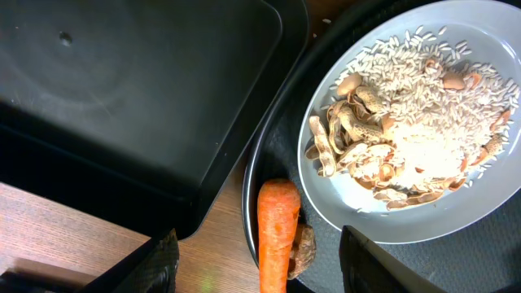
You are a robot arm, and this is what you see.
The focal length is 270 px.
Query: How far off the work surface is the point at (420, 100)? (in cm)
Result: 2.0
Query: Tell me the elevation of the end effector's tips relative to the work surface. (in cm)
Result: 12.0
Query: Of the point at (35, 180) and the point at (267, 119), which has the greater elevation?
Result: point at (35, 180)
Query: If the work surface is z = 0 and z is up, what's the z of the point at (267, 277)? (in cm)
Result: 4.0
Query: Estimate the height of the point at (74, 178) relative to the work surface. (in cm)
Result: 2.5
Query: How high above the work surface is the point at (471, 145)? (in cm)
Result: 1.8
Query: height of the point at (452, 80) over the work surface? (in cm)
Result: 1.6
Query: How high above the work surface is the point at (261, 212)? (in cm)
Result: 3.1
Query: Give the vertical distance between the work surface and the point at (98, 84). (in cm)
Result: 0.0
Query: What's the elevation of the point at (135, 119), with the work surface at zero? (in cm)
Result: 0.0
